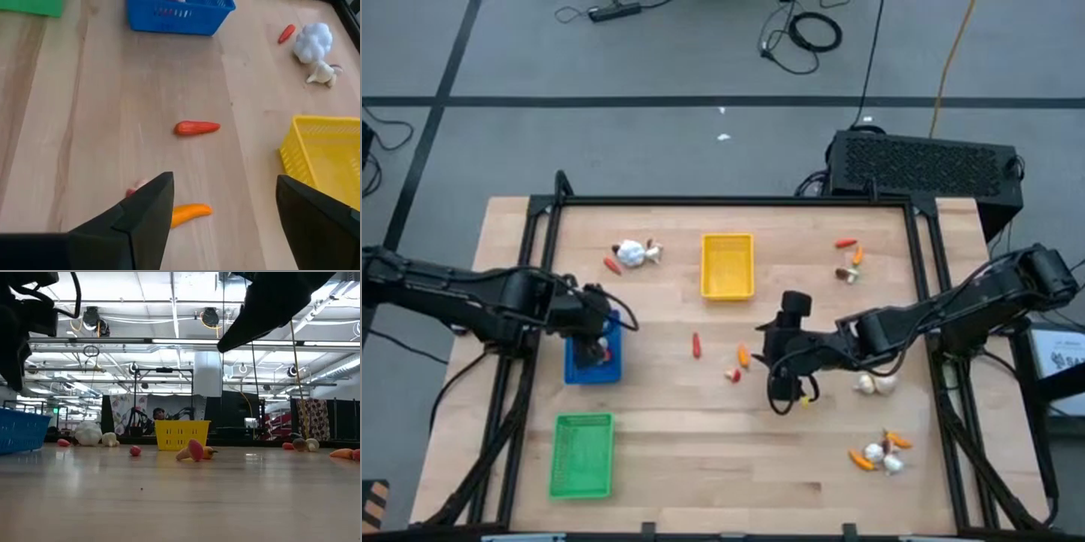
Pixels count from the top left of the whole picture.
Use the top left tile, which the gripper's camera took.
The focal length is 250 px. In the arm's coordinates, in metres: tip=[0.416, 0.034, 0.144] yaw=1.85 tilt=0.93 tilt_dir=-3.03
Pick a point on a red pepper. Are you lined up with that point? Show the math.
Red pepper: pixel (197, 128)
Where the gripper would land, going straight down: (181, 242)
Gap right in the picture ≈ 0.012 m
Gap up in the picture ≈ 0.124 m
Picture right, in the arm's axes = (cos(yaw), sin(yaw)) = (cos(1.85), sin(1.85)) = (-0.276, 0.961)
Picture up, in the arm's axes = (-sin(yaw), cos(yaw)) = (-0.961, -0.276)
Move = gap right × picture right + gap up × picture up = 0.012 × (-0.276, 0.961) + 0.124 × (-0.961, -0.276) = (-0.122, -0.023) m
New position = tip + move = (0.416, 0.034) + (-0.122, -0.023) = (0.294, 0.011) m
Length of the move = √((-0.122)² + (-0.023)²) = 0.124 m
Lined up (within 0.02 m)? 0.124 ≥ 0.02, so no
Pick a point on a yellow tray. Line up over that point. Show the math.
Yellow tray: pixel (354, 163)
Where the gripper would land, going straight down: (181, 242)
Gap right in the picture ≈ 0.234 m
Gap up in the picture ≈ 0.112 m
Picture right, in the arm's axes = (cos(yaw), sin(yaw)) = (cos(1.85), sin(1.85)) = (-0.276, 0.961)
Picture up, in the arm's axes = (-sin(yaw), cos(yaw)) = (-0.961, -0.276)
Move = gap right × picture right + gap up × picture up = 0.234 × (-0.276, 0.961) + 0.112 × (-0.961, -0.276) = (-0.172, 0.194) m
New position = tip + move = (0.416, 0.034) + (-0.172, 0.194) = (0.244, 0.228) m
Length of the move = √((-0.172)² + 0.194²) = 0.259 m
Lined up before moving (within 0.02 m)? 0.259 ≥ 0.02, so no
